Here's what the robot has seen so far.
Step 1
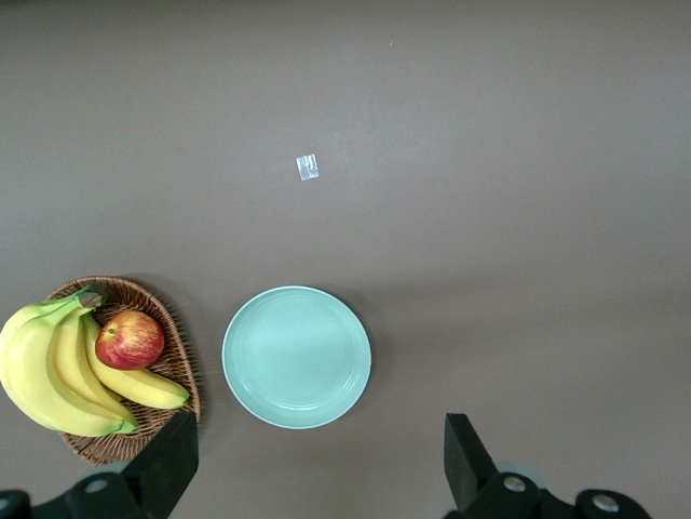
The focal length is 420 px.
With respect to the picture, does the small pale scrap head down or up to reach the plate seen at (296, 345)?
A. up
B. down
B. down
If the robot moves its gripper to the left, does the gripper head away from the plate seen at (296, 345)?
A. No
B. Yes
A. No
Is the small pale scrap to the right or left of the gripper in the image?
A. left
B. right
A. left
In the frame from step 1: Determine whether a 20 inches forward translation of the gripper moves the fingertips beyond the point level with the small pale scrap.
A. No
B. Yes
B. Yes
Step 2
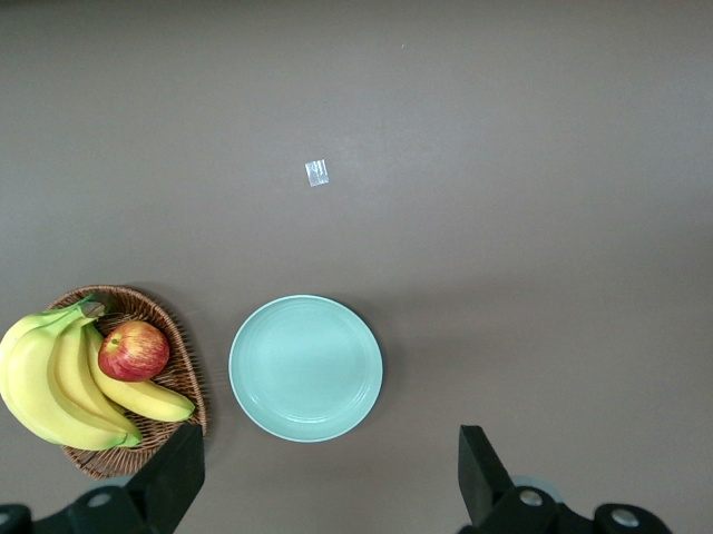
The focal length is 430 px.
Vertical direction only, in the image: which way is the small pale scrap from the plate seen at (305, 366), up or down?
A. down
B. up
B. up
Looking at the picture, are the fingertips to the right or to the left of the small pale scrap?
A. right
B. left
A. right
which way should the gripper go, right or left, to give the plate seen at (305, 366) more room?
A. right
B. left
A. right
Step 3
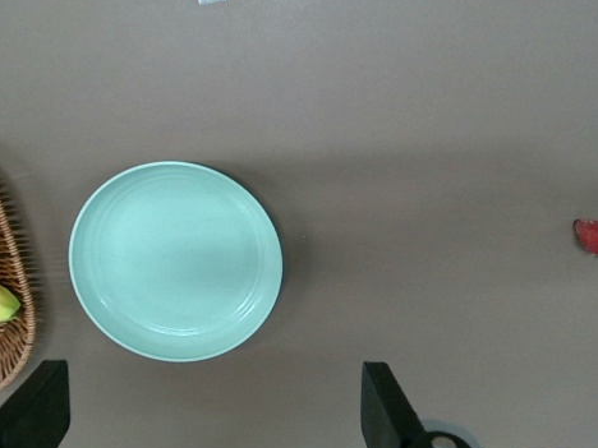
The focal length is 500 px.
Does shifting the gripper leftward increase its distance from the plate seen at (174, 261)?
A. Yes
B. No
B. No
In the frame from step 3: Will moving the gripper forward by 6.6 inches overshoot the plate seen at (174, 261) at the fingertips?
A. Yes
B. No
B. No
